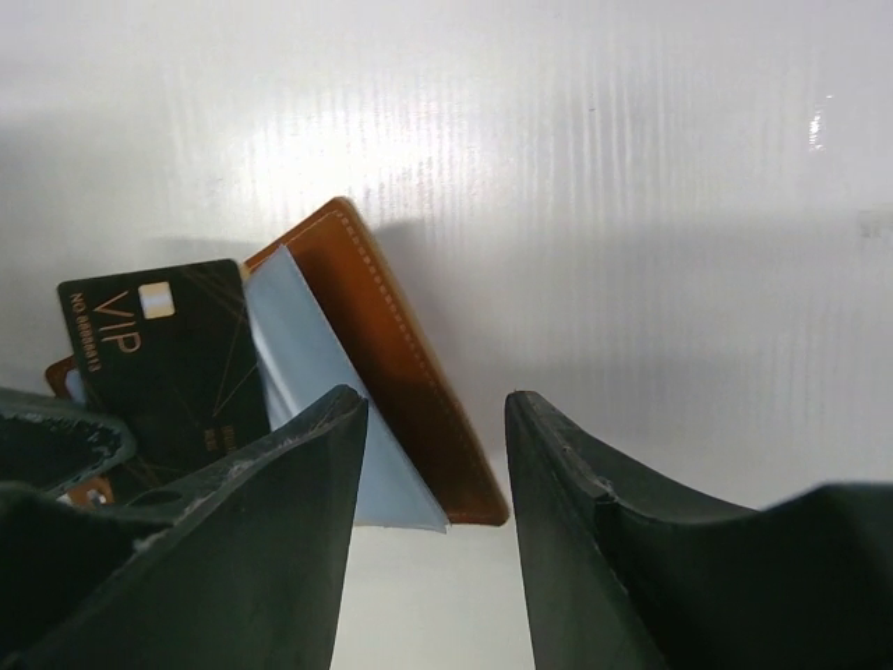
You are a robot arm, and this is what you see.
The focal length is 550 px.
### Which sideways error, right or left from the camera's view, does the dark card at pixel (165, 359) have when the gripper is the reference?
Left

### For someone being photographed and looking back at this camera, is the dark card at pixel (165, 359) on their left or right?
Right

